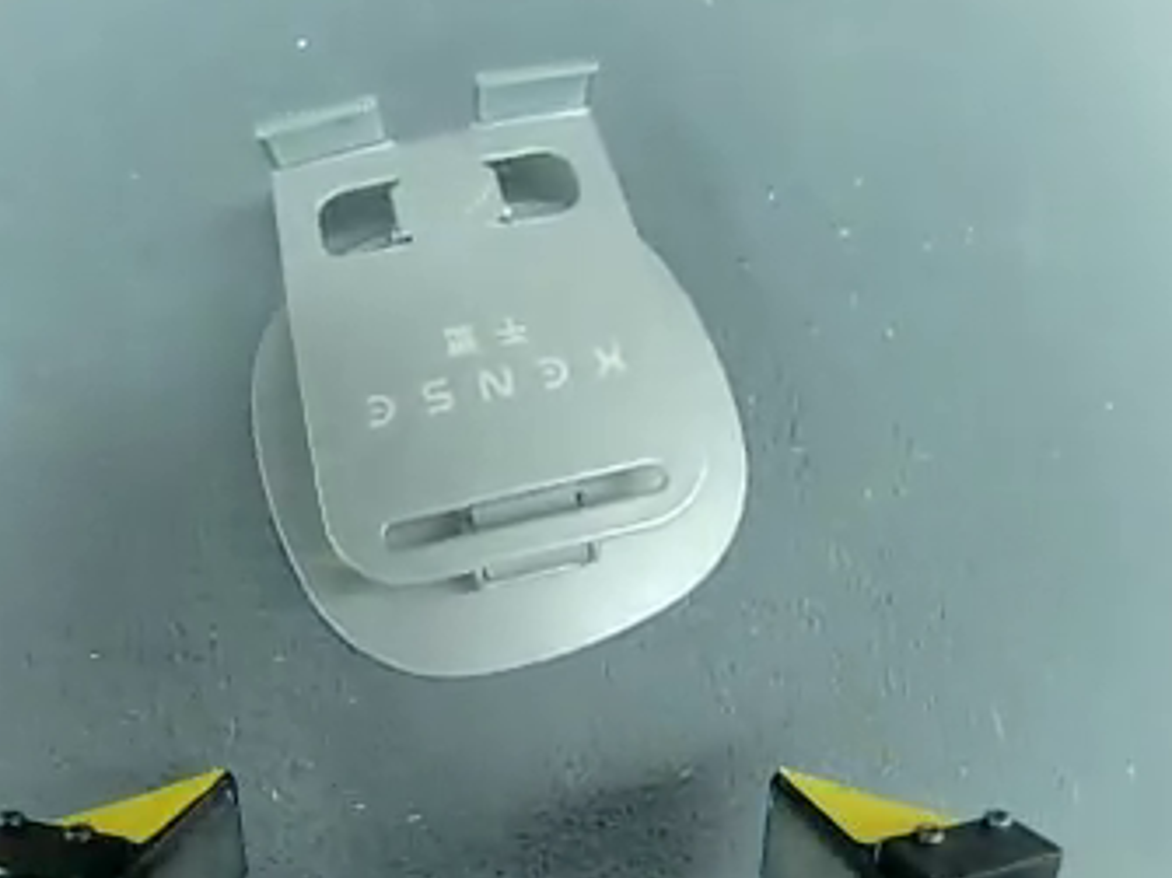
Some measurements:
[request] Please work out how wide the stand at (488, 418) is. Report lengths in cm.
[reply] 8.6 cm.
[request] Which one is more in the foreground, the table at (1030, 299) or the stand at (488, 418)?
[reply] The stand.
